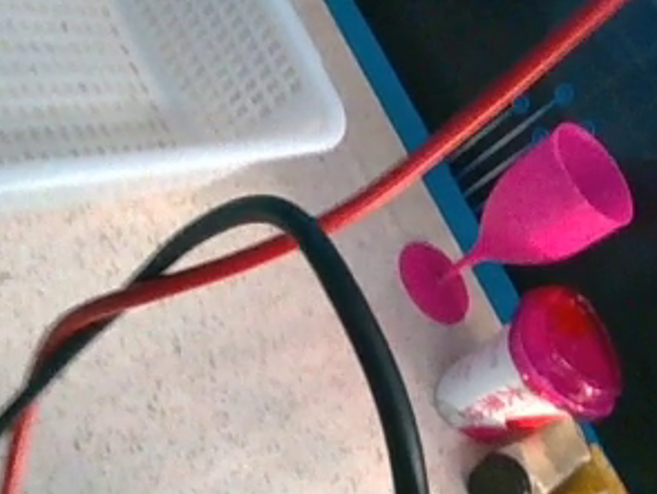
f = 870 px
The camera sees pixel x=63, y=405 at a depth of 45 cm.
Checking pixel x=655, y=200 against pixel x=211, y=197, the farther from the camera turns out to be pixel x=655, y=200.
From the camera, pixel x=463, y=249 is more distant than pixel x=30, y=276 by 29 cm.
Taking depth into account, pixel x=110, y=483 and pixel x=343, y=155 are 35 cm apart.
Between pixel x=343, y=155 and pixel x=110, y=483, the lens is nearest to pixel x=110, y=483.
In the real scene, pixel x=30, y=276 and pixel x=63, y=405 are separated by 7 cm, point to point.
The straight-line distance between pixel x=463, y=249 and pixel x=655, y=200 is 17 cm.
